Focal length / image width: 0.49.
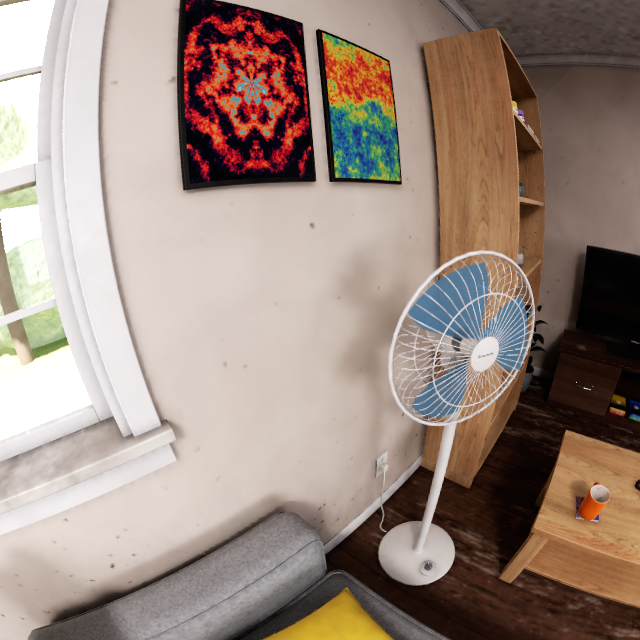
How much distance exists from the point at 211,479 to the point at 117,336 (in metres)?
0.400

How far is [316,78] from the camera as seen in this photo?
582 millimetres

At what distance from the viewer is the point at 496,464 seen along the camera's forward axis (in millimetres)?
1381

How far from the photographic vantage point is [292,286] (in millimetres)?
678

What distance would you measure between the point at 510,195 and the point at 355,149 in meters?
0.546

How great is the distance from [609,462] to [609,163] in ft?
5.985

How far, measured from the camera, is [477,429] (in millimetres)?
1174

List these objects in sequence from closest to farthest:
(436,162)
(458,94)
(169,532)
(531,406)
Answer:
(169,532) < (458,94) < (436,162) < (531,406)

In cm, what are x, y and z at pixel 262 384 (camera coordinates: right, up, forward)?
(-12.8, -14.3, 67.6)

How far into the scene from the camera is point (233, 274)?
0.573 metres

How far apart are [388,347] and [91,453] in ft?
2.865

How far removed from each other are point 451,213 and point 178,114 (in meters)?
0.932

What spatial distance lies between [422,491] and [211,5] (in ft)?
6.182

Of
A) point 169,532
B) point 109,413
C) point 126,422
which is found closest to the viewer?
point 126,422

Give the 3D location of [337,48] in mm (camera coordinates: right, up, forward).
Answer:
(44, 688, 580)

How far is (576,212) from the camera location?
1537mm

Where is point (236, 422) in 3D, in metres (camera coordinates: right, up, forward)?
(-0.184, -0.226, 0.646)

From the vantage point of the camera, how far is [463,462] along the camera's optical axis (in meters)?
1.269

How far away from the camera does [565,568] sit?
0.629m

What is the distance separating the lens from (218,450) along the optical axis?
2.052 ft

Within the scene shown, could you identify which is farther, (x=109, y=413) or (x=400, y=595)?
(x=400, y=595)

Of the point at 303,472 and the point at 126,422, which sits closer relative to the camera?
the point at 126,422
